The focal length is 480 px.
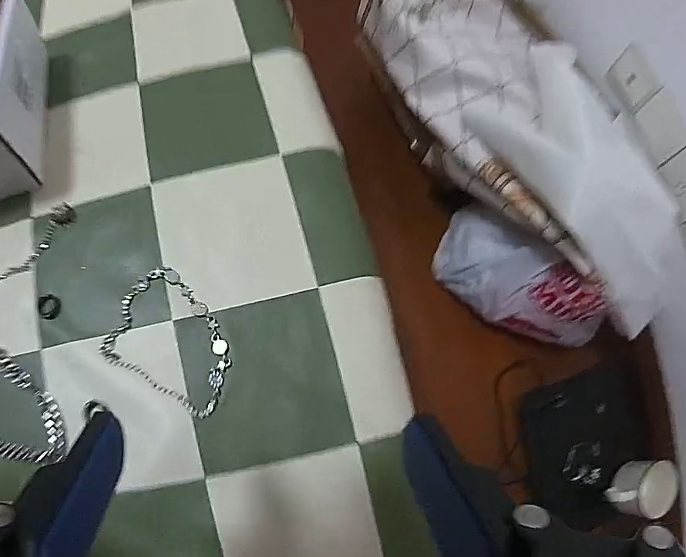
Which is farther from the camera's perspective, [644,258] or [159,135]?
[644,258]

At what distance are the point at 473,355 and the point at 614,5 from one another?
0.597m

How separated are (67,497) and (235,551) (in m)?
0.156

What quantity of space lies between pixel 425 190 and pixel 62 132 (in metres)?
0.618

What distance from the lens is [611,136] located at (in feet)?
1.658

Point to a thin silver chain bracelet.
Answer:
(174, 339)

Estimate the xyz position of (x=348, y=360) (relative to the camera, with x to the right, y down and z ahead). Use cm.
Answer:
(0.3, 4.0, 23.3)

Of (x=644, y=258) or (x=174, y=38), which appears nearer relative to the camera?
(x=174, y=38)

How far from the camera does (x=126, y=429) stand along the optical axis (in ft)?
0.681

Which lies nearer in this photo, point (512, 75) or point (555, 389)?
point (512, 75)

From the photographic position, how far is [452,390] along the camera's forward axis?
68.2 cm

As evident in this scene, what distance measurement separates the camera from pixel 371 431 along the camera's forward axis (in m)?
0.224

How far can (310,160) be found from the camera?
265mm

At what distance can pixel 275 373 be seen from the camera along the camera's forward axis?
22.7 cm

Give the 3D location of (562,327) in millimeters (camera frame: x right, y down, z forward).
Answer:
(302, 63, 598)

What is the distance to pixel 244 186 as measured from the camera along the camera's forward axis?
0.255m

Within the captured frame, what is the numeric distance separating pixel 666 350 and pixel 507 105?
46.1cm

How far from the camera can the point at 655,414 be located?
669 millimetres
